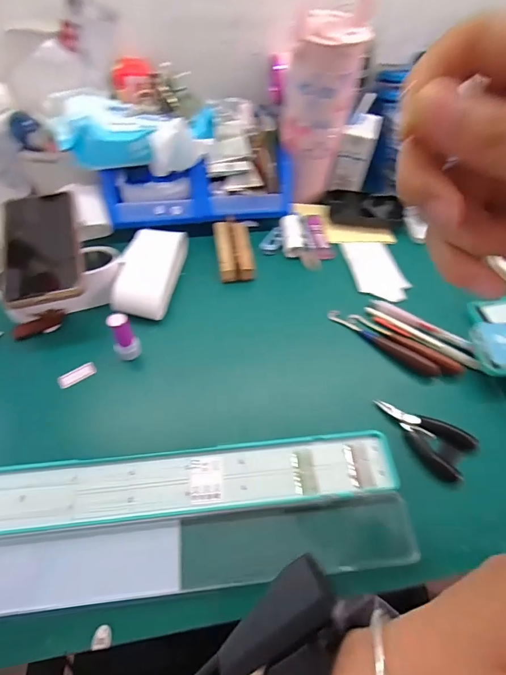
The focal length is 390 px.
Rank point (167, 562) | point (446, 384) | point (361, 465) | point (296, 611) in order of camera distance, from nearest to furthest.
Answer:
1. point (296, 611)
2. point (167, 562)
3. point (361, 465)
4. point (446, 384)

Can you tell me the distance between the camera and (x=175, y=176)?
0.51 meters

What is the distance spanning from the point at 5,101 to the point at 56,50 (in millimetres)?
95

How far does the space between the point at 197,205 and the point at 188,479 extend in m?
0.34

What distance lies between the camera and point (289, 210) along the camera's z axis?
0.53 meters

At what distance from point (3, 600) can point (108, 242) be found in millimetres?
395

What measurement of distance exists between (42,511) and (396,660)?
286 mm

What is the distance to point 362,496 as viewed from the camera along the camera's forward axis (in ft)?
1.13

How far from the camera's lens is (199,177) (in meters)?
0.50

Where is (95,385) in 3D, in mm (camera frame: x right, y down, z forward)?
(-180, 55, 447)

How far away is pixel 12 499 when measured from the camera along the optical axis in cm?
33.3

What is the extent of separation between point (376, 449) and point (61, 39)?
587 millimetres

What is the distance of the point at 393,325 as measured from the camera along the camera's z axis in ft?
1.51

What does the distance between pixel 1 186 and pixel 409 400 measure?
565 millimetres

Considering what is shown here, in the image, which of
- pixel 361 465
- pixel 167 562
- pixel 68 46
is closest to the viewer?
pixel 167 562

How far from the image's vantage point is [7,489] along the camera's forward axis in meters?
0.34

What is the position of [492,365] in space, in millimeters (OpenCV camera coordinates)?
(248, 29, 404)

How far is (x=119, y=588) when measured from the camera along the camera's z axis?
295mm

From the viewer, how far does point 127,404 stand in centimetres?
45.1

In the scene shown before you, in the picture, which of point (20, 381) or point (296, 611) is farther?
point (20, 381)

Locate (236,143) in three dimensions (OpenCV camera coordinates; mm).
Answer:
(-21, -255, 511)

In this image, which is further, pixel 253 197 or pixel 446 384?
pixel 253 197

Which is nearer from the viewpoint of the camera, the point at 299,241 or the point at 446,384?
the point at 446,384
